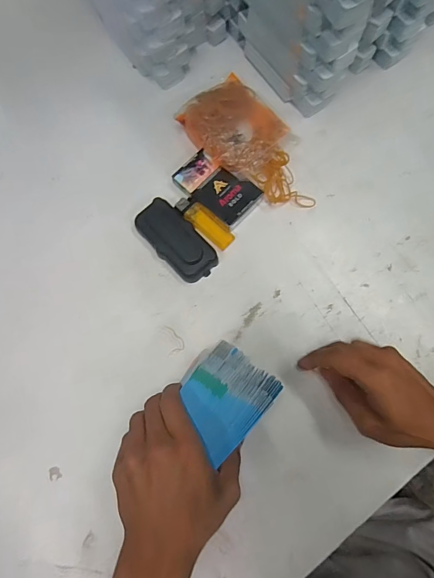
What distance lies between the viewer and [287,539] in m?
0.36

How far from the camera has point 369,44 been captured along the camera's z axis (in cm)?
45.1

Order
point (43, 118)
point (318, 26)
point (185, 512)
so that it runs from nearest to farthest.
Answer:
point (185, 512), point (318, 26), point (43, 118)

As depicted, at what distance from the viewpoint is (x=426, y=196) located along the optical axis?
0.44m

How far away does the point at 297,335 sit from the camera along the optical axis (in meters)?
0.41

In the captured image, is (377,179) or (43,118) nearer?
(377,179)

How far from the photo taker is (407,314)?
1.337ft

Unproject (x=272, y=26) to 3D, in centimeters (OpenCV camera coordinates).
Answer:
(6.3, -29.8, 40.9)

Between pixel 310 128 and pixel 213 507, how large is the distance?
43.6cm

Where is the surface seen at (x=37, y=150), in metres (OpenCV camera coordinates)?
(-0.240, -0.185, 0.484)

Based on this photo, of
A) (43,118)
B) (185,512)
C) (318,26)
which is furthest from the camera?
(43,118)

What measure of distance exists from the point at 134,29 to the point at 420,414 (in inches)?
19.51

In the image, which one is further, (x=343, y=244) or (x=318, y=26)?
(x=343, y=244)

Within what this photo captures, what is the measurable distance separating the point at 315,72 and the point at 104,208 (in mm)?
298

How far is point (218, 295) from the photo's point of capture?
422mm

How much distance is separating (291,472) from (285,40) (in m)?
0.47

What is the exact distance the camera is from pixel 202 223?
1.421 ft

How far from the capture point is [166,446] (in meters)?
0.29

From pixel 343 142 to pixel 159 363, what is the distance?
1.168 feet

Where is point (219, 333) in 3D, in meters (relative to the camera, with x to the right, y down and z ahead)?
(0.002, 0.050, 0.411)

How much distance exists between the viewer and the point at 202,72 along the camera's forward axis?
49.1 cm

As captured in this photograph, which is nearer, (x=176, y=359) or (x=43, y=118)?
(x=176, y=359)

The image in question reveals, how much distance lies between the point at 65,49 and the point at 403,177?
0.49m
